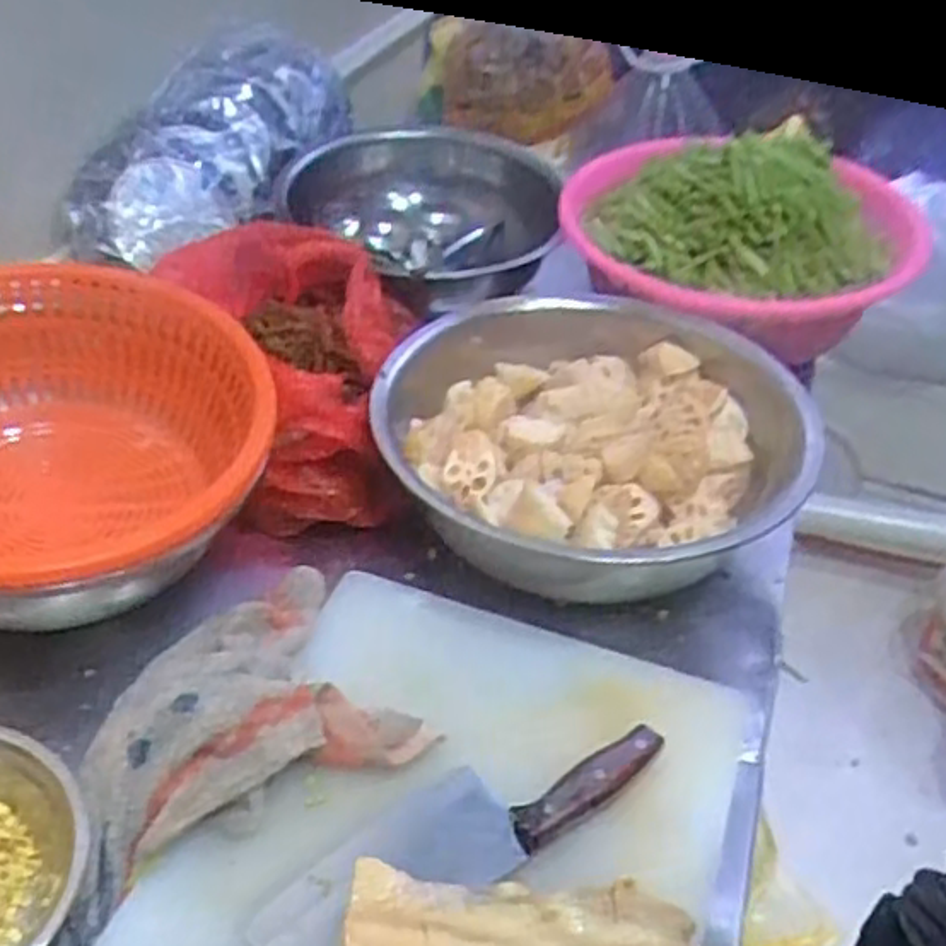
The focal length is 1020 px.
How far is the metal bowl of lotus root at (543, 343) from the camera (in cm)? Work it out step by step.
Endpoints: (372, 436), (824, 436)
Physical size ≈ 39.8 cm
Size in pixels = 824 - 372 = 452 px
Distance = focal length · physical size / size in pixels = 1020 · 39.8 / 452 = 89.8 cm
